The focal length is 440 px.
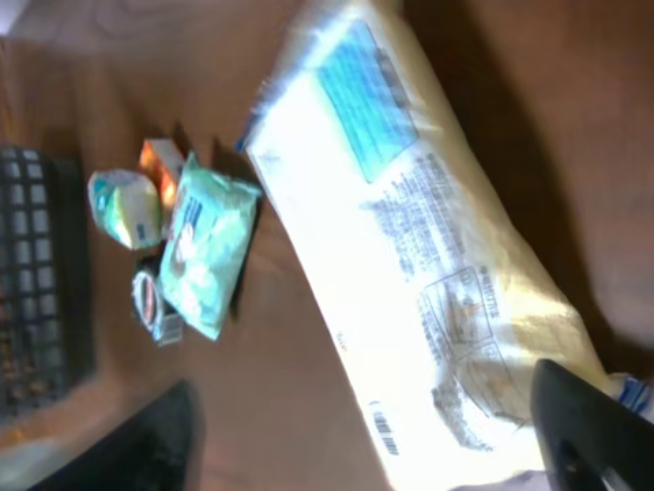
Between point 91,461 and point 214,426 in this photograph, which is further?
point 214,426

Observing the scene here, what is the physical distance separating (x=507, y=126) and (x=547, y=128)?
0.053ft

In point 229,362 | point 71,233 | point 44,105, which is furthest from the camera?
point 44,105

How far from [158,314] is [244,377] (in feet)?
0.350

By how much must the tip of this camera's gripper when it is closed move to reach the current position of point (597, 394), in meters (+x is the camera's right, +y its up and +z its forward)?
(0.040, 0.009, -0.023)

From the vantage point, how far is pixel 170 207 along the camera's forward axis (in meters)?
0.367

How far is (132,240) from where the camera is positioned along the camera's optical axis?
354 millimetres

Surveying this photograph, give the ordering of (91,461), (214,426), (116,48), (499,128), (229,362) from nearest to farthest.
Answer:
(91,461)
(499,128)
(229,362)
(214,426)
(116,48)

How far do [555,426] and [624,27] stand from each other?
0.138m

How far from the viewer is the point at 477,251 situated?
0.507ft

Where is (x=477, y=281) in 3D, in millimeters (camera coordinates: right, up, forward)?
(54, -13, 155)

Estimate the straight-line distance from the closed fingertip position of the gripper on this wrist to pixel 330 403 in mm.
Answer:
196

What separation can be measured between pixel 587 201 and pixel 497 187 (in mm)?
36

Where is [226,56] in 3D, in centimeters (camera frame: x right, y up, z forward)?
(-7.1, 13.5, 32.0)

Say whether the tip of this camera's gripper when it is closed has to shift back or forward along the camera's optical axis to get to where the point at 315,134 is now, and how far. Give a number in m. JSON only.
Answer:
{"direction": "forward", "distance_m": 0.102}

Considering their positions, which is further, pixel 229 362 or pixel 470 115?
pixel 229 362

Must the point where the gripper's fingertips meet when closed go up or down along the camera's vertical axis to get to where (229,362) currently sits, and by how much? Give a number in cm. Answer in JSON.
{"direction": "down", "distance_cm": 6.0}

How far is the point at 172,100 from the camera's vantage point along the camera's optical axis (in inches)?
15.32

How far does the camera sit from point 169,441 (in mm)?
81

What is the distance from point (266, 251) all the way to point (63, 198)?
0.401 metres

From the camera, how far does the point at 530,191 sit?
17.3 cm

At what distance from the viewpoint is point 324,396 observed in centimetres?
28.2

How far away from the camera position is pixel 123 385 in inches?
22.61

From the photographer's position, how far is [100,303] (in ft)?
1.976

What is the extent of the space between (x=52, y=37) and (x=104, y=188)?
0.411 m

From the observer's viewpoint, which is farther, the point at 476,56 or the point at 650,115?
the point at 476,56

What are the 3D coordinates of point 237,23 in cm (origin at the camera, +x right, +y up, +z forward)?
(-6.1, 15.3, 30.7)
